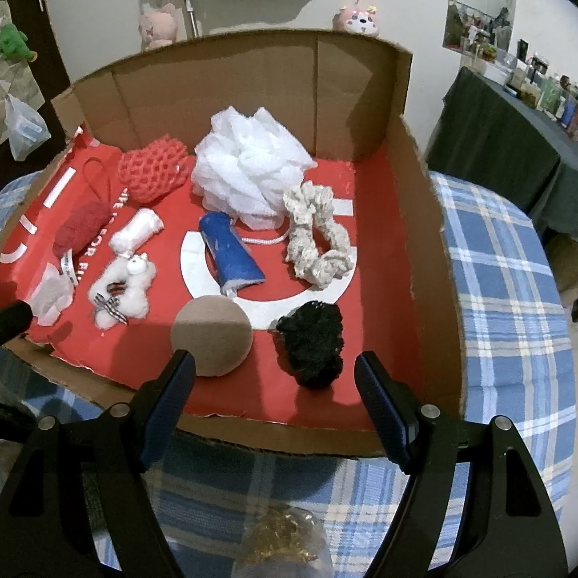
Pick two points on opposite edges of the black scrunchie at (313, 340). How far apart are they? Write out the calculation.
Real size ≈ 4.8 cm
Opposite edges: (302, 305), (330, 384)
Size in pixels = √((330 - 302)² + (384 - 305)²) = 84 px
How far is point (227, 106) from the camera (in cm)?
22.8
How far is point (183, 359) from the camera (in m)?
0.099
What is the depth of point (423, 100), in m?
0.801
